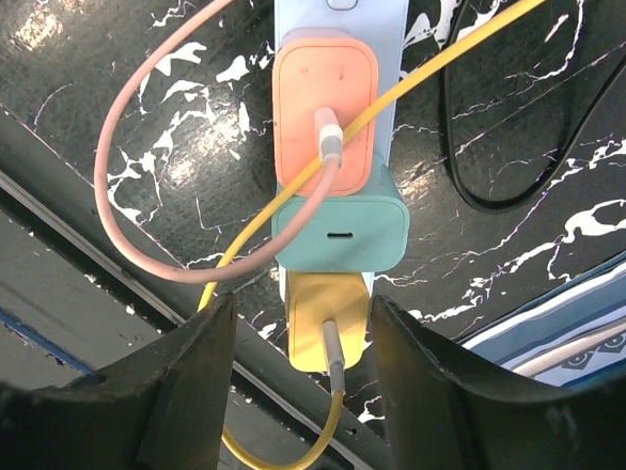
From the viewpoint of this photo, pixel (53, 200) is 0.206 metres away.
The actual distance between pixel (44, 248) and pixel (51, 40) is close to 0.103 metres.
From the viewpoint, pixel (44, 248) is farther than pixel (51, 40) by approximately 0.047 metres.
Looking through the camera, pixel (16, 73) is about 0.170 metres away.
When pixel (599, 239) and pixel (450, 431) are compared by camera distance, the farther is pixel (599, 239).
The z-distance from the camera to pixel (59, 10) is 0.159 metres.
